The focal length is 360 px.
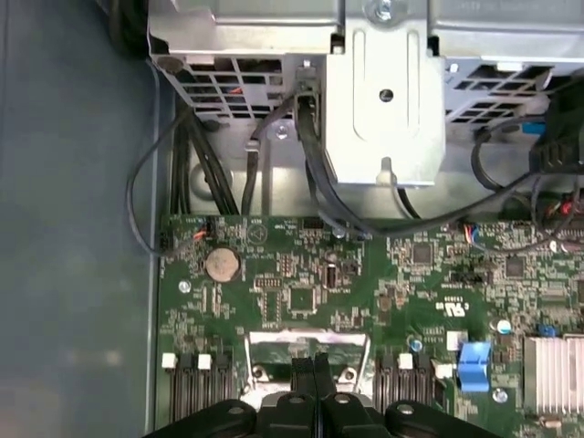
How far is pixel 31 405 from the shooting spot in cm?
11.8

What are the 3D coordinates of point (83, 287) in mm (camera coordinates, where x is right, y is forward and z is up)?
(-85, 148, -27)

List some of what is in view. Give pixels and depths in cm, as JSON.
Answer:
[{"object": "cpu cover", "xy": [306, 347], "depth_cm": 22.1}]

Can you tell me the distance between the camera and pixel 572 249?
0.222 meters

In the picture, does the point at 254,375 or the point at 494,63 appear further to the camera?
the point at 254,375

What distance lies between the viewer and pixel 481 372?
0.217 m

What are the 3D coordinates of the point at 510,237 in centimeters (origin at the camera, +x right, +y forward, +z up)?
(13.8, 22.4, -0.9)

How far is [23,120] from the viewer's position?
114 millimetres

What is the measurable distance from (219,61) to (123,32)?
46mm

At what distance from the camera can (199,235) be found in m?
0.203

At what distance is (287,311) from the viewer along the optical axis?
222mm

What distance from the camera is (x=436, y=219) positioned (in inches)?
8.52

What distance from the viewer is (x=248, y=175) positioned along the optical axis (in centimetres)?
24.0

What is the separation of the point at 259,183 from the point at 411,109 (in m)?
0.121

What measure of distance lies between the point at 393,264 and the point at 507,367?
9.5 centimetres

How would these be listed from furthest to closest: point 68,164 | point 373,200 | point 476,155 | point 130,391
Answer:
1. point 373,200
2. point 476,155
3. point 130,391
4. point 68,164

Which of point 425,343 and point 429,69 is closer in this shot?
point 429,69

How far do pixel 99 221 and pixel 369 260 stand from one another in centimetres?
14.9
